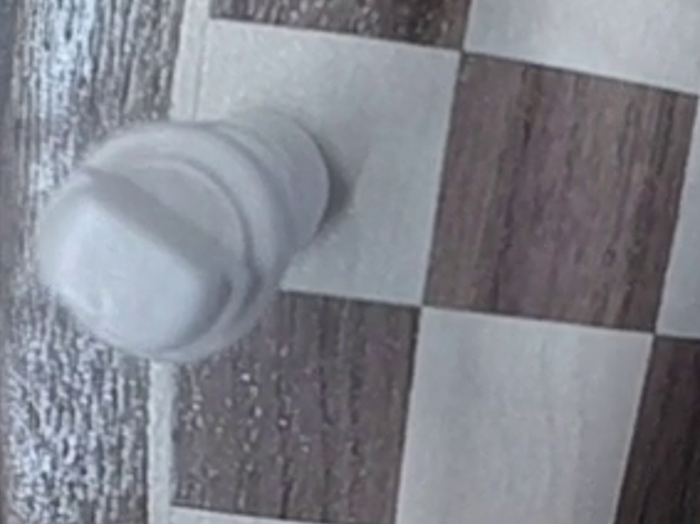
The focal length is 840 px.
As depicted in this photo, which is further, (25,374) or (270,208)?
(25,374)

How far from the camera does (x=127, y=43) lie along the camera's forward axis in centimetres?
9.6

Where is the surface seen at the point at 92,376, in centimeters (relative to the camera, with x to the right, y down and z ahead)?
(-3.3, 1.4, 10.4)

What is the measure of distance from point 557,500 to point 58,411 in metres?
0.07

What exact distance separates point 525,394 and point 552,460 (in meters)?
0.01

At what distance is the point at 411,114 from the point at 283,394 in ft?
0.12

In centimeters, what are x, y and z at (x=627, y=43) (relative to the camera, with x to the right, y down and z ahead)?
(3.2, -2.6, 9.3)

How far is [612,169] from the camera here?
0.316 ft

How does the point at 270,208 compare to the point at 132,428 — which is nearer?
the point at 270,208

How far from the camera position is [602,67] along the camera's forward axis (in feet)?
0.31

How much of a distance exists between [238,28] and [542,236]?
0.04 metres

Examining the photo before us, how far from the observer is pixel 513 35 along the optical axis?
0.09m

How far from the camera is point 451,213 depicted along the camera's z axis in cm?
9.8

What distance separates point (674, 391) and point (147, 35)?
79 mm

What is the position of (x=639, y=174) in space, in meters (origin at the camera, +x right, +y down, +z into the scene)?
(0.034, -0.011, 0.096)

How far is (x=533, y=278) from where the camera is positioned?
99mm

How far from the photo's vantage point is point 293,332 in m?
0.10

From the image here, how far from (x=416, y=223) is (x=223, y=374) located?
1.18 inches

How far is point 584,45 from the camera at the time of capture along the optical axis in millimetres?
94

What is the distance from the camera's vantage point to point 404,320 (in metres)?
0.10

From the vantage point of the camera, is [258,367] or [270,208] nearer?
[270,208]
